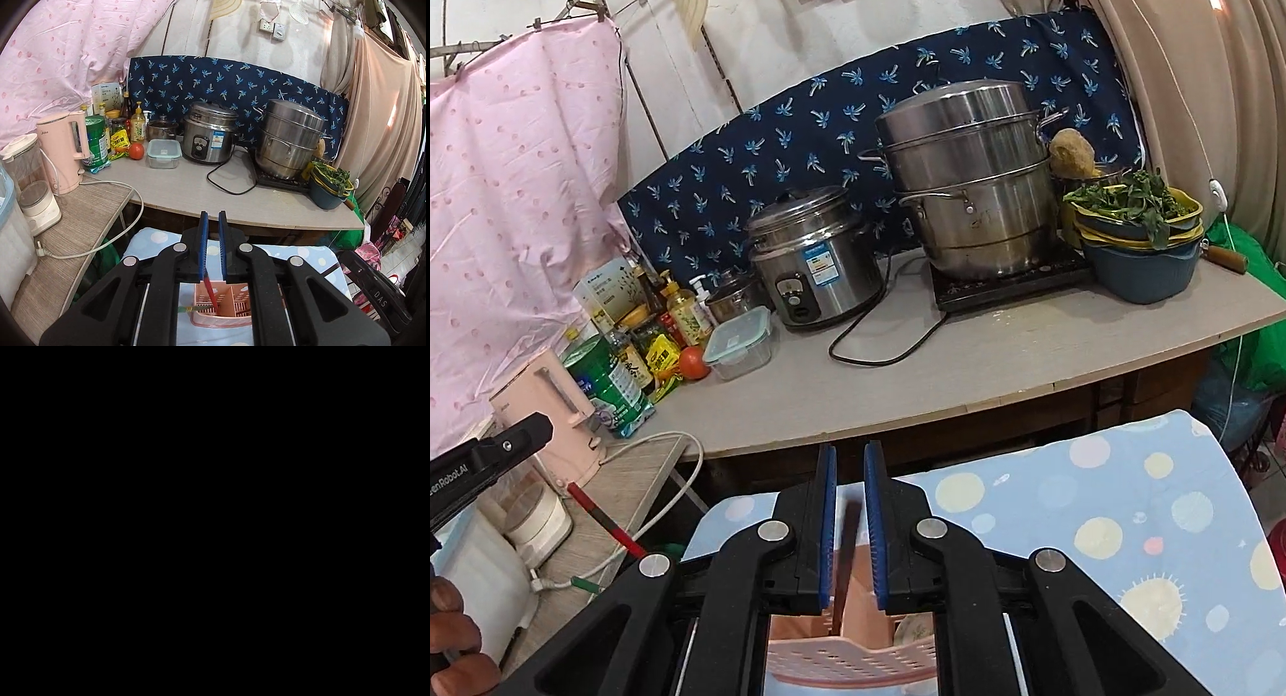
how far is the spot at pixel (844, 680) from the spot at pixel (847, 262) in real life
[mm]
671mm.
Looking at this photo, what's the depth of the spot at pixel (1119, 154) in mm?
643mm.
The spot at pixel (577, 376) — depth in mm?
613mm.
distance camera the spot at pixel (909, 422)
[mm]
478mm.
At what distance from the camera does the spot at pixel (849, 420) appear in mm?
510mm.
